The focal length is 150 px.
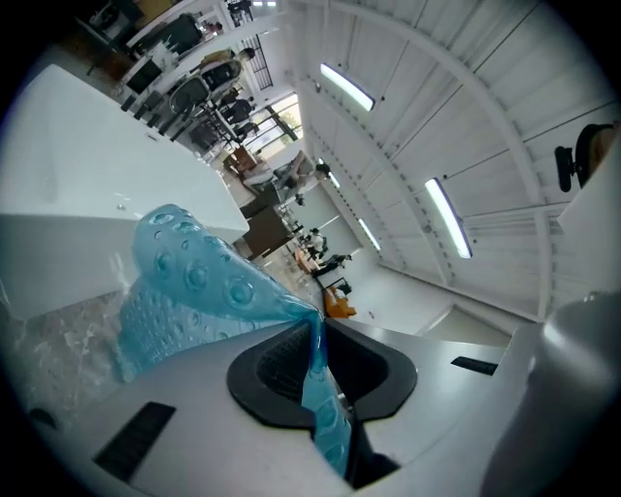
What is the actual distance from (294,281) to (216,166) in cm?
279.3

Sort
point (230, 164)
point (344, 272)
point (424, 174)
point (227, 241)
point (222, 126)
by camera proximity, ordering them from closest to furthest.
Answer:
point (227, 241) < point (424, 174) < point (222, 126) < point (230, 164) < point (344, 272)

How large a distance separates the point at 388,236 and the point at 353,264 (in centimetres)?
158.4

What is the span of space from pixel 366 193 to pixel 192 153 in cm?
400.8

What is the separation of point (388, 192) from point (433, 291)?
96.46 inches

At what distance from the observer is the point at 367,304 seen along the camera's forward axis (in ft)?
12.96

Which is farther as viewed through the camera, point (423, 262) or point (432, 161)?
point (423, 262)

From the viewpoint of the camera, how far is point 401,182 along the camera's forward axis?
7.423ft

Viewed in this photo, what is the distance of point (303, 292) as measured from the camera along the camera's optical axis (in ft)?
11.40

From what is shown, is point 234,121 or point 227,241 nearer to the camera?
point 227,241

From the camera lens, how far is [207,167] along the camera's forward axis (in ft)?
3.22

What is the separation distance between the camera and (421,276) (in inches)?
125.98

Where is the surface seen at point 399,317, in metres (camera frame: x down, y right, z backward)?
(1.558, 1.858, -2.763)

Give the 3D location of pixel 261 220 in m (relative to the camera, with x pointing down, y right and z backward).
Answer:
(-0.330, -0.667, -1.784)

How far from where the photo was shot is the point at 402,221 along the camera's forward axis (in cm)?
312.8

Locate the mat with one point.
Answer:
[188,281]

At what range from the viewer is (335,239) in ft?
16.55

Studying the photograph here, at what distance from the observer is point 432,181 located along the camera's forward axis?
1393 millimetres
